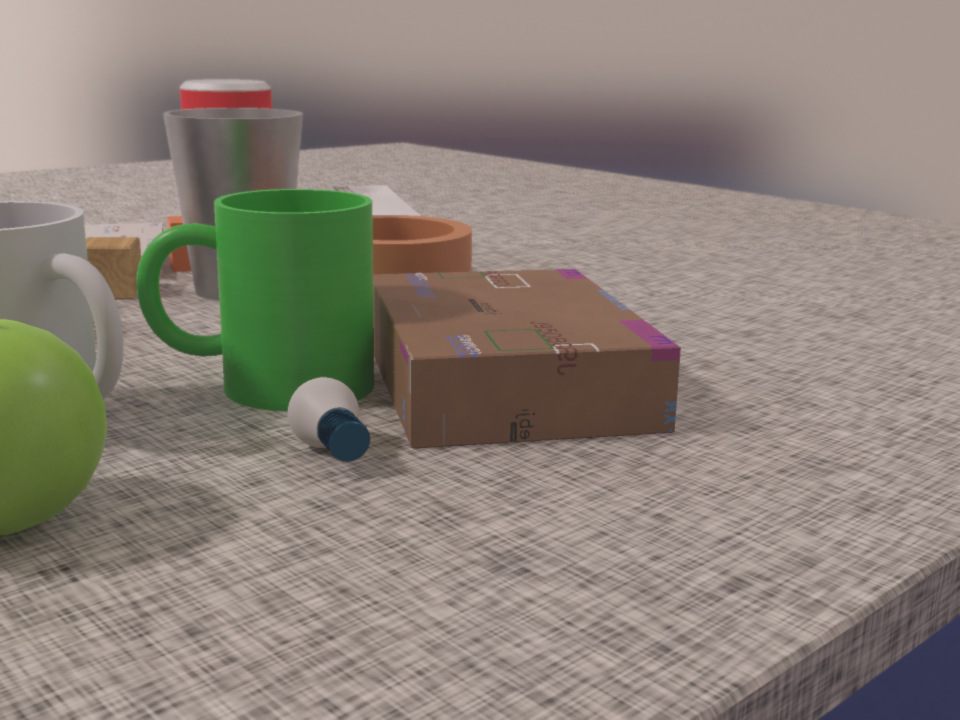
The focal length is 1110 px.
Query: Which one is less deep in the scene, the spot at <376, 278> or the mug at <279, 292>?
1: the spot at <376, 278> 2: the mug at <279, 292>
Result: 2
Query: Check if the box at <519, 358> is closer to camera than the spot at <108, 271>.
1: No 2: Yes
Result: 2
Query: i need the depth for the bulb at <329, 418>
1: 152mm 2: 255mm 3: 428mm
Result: 3
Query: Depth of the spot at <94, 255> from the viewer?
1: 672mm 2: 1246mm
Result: 1
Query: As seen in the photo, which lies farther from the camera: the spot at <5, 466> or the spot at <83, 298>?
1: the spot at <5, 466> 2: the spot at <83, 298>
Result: 2
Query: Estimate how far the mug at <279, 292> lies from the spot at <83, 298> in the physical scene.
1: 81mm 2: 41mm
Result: 1
